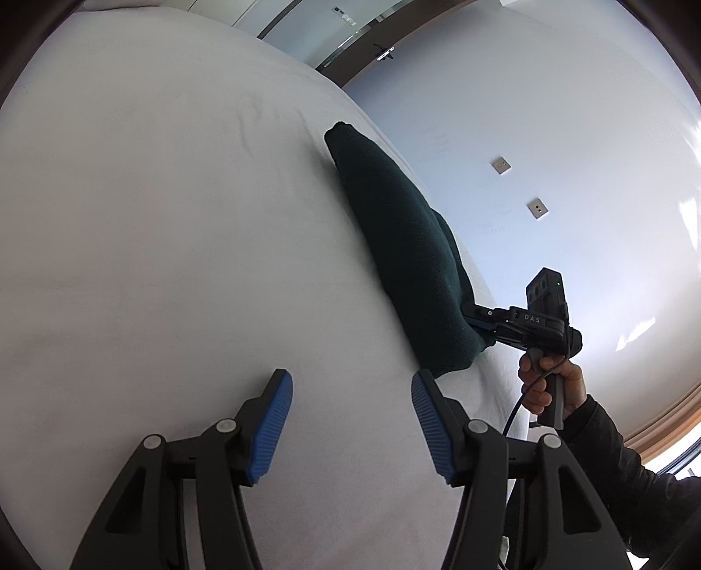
Operator: What's the camera depth reading for the surface at (128, 377)? No need to be exact.
Robot: 3 in
Operator: I want to know how far the surface at (140, 308) is from the surface at (392, 72). No need to be exact.
Robot: 88 in
Operator: How far off is the surface at (465, 115) from whoever took this picture? No need to be exact.
Robot: 48 in
